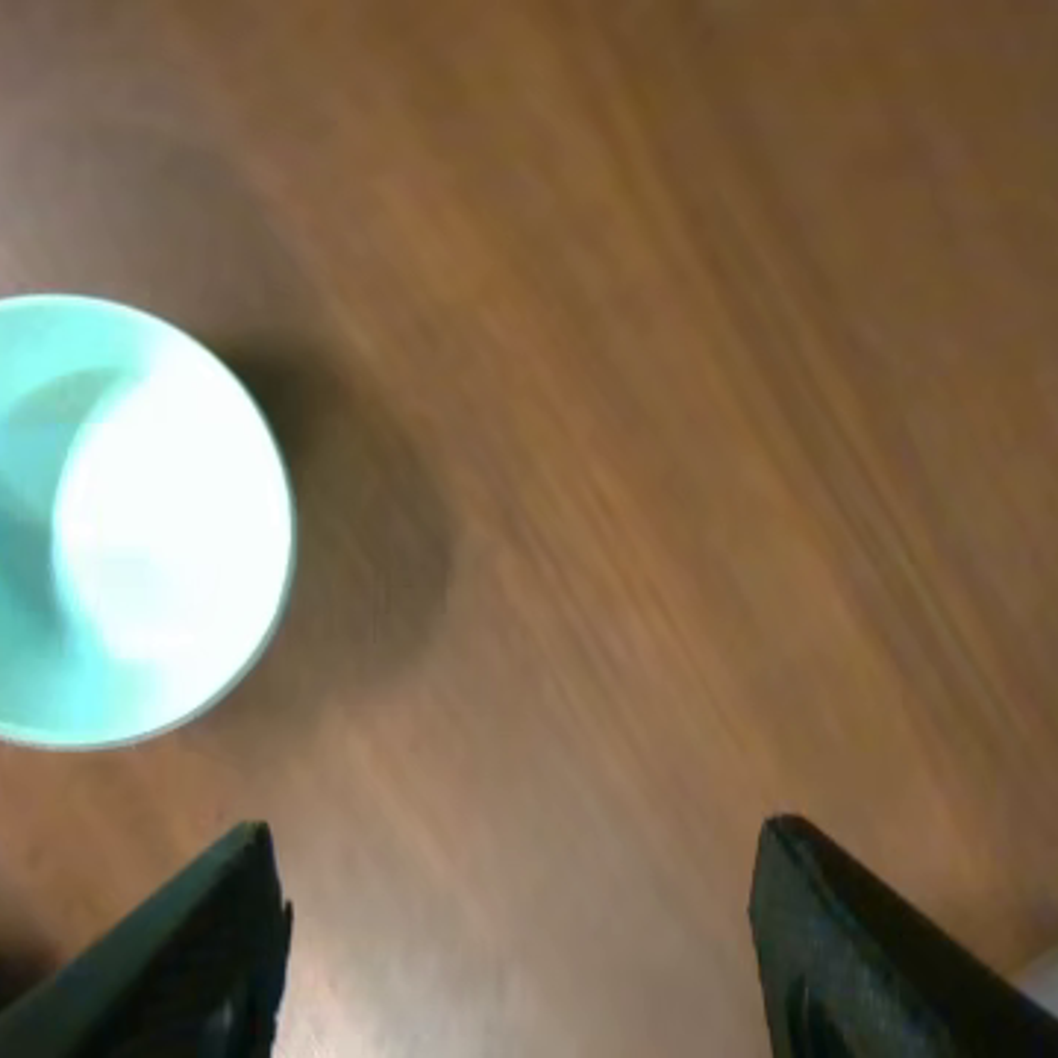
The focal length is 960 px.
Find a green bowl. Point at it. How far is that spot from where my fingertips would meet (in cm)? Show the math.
Where the fingertips would meet: at (519, 869), depth: about 9.5 cm
Green bowl: at (60, 515), depth: about 28.2 cm
Forward = object depth - fingertip depth = 28.2 - 9.5 = 18.7 cm
Right of the fingertips: about -13.8 cm
Down from the fingertips: about -3.8 cm
Distance = sqrt(forward^2 + right^2 + down^2) = sqrt(18.7^2 + (-13.8)^2 + (-3.8)^2) = 23.5 cm
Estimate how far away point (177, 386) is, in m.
0.282
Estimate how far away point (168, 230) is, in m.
0.279
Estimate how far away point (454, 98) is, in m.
0.280
